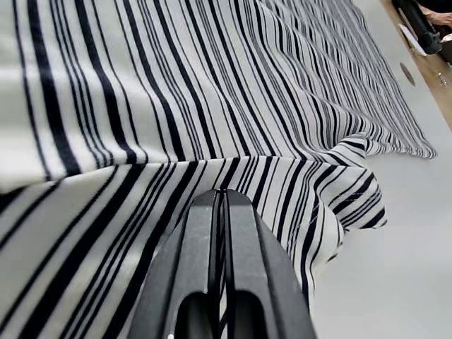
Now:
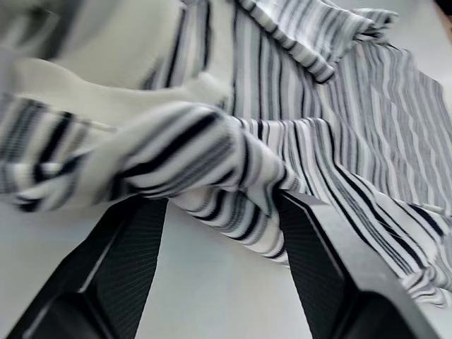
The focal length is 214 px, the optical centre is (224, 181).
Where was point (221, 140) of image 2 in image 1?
moved
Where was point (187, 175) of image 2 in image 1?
moved
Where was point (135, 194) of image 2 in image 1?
moved
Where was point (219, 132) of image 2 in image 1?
moved
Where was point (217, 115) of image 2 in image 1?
moved
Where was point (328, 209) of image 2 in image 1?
moved
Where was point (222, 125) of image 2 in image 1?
moved
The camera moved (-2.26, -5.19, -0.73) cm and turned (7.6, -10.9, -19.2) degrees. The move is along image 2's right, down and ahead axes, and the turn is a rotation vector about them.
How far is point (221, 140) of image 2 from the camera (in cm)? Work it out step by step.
Same point in image 1: it moved, so can't triangulate
Depth ~ 6.9 cm
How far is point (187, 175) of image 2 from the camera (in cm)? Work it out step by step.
Same point in image 1: it moved, so can't triangulate
Depth ~ 7.1 cm
